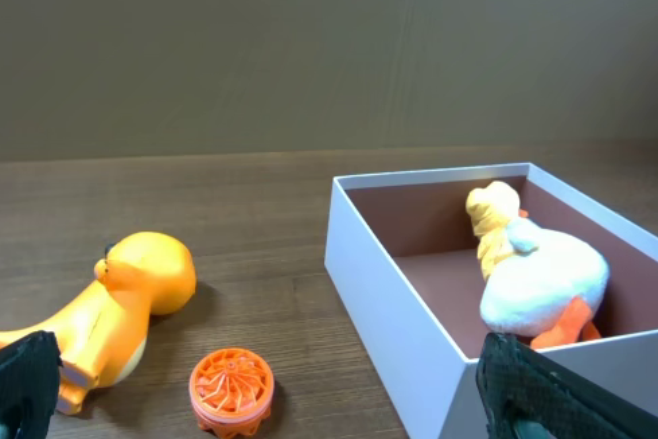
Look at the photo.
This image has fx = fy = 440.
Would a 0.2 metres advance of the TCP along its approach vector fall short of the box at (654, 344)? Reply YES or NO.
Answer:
NO
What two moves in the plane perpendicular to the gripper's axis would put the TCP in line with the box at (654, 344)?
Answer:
right 0.199 metres, down 0.094 metres
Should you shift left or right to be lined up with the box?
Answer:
right
